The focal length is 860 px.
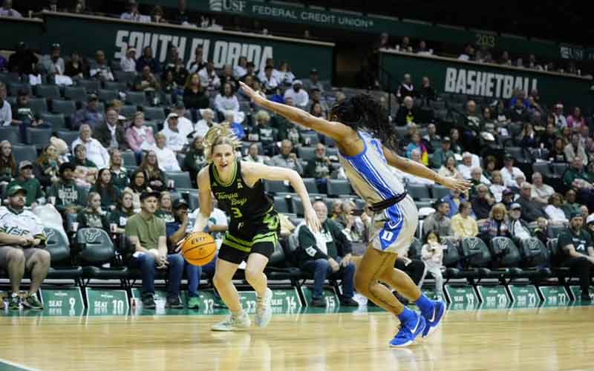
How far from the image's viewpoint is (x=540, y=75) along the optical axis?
87.6 feet

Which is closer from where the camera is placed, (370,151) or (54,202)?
(370,151)

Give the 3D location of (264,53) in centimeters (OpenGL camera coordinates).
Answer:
(-82, 336, -2191)

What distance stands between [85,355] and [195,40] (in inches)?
624

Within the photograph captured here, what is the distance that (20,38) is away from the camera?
1838cm

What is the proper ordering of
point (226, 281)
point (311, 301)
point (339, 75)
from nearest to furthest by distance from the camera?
point (226, 281) < point (311, 301) < point (339, 75)

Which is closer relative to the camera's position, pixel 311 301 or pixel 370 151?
pixel 370 151

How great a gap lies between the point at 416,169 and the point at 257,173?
1.41 metres

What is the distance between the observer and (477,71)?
25625mm

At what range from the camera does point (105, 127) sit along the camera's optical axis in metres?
14.6

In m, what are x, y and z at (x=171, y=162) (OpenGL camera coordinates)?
(-2.10, 0.39, -14.44)

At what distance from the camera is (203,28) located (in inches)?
822

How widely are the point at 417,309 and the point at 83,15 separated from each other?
11.5 meters

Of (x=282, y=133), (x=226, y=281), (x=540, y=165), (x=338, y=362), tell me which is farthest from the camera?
(x=540, y=165)

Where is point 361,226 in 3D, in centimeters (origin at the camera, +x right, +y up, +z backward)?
(101, -64, -1347)

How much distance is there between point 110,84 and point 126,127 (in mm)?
2309

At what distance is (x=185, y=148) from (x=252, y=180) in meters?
8.12

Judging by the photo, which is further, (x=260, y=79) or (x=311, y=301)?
(x=260, y=79)

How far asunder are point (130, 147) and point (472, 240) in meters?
5.94

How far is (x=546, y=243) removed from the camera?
50.6 ft

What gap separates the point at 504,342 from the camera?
23.2ft

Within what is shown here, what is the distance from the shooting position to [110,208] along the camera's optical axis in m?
12.1

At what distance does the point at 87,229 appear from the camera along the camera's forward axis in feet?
35.8
